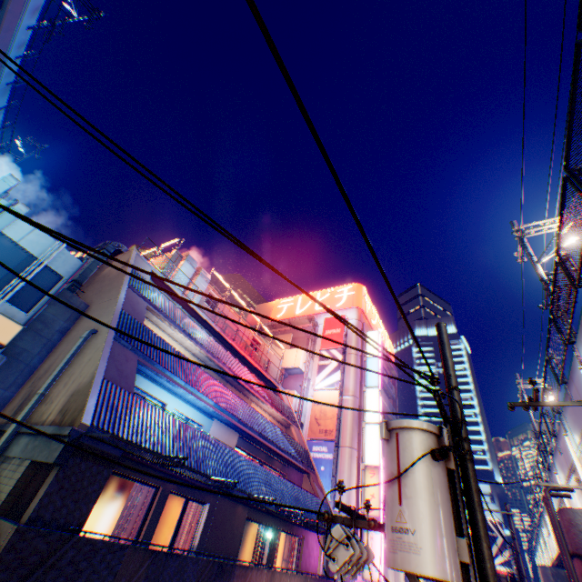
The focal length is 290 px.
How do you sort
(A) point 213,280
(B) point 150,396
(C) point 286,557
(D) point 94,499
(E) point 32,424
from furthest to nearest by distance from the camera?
(A) point 213,280, (C) point 286,557, (B) point 150,396, (E) point 32,424, (D) point 94,499

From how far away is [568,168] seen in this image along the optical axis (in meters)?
6.07

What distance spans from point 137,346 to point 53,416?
344 centimetres

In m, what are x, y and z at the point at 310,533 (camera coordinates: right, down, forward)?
(1.16, 14.34, 17.22)

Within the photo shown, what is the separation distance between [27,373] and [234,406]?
345 inches

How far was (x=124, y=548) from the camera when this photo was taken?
7.48 m

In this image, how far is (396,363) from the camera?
4145 mm

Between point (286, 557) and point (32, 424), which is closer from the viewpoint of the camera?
point (32, 424)

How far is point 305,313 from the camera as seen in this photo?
37.9m

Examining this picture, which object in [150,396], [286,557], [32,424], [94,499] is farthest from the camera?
[286,557]

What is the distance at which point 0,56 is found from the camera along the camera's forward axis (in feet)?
59.2

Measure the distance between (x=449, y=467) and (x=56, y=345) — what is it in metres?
13.9

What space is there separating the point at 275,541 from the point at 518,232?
18911 millimetres

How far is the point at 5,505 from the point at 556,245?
48.2ft

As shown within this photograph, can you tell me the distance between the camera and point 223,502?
12.1 m

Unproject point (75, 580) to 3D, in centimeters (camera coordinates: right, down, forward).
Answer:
(-484, 649, 652)

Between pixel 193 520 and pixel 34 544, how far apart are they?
6.45 metres

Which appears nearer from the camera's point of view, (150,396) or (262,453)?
(150,396)

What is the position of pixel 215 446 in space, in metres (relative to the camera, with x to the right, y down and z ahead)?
(-3.06, 6.32, 11.86)

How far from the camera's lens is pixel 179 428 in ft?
34.5

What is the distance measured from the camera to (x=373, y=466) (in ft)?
79.4

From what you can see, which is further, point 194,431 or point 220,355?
point 220,355

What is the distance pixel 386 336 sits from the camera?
42.5 metres
